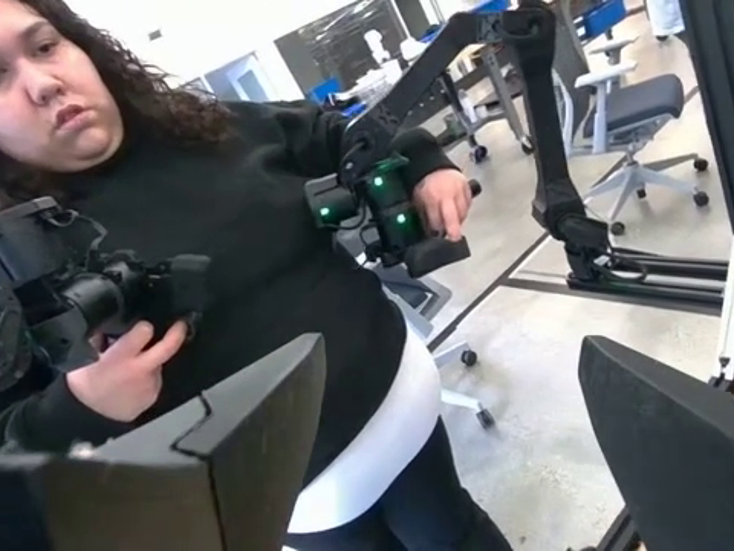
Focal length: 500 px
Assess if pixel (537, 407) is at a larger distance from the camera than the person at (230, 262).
Yes.
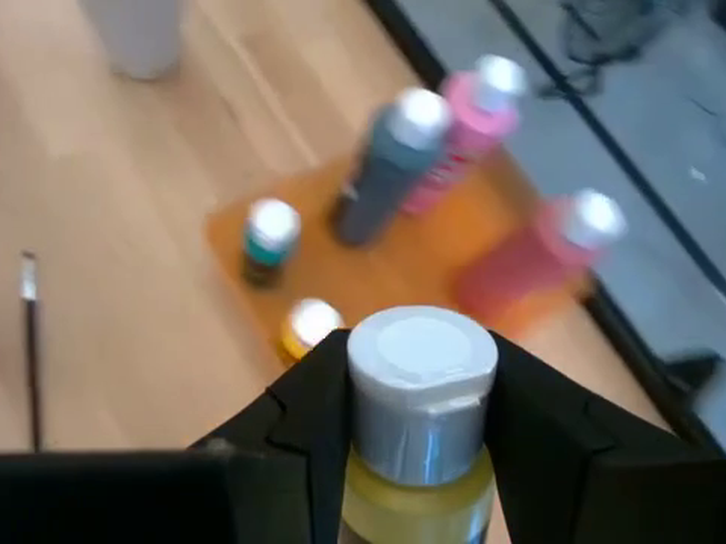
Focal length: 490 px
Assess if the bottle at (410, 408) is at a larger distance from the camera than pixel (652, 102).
No.
